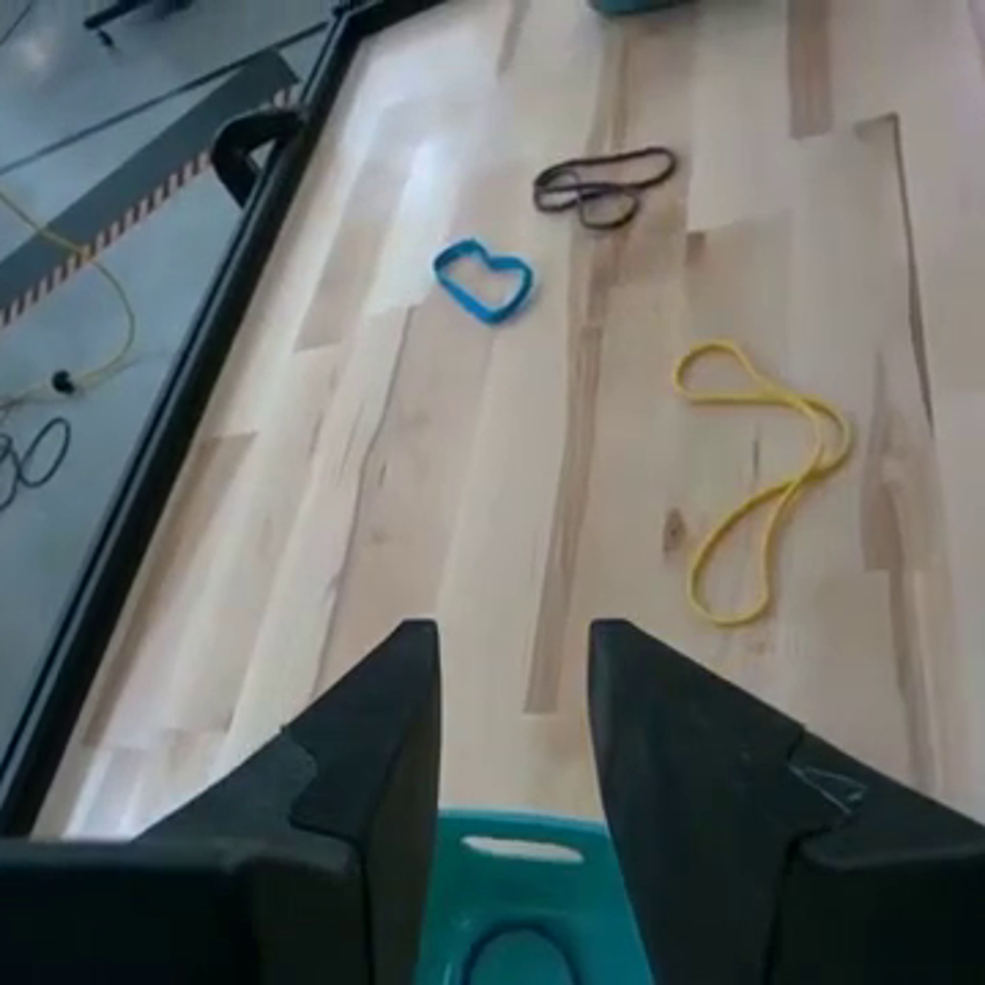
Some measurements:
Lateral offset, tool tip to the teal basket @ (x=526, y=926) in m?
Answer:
right: 0.017
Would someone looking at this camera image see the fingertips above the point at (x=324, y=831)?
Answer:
yes
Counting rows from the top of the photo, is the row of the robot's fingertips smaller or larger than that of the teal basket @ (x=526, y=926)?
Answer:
smaller
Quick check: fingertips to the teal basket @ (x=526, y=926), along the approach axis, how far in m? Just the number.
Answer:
0.106
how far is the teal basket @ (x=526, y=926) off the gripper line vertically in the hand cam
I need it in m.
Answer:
down: 0.152
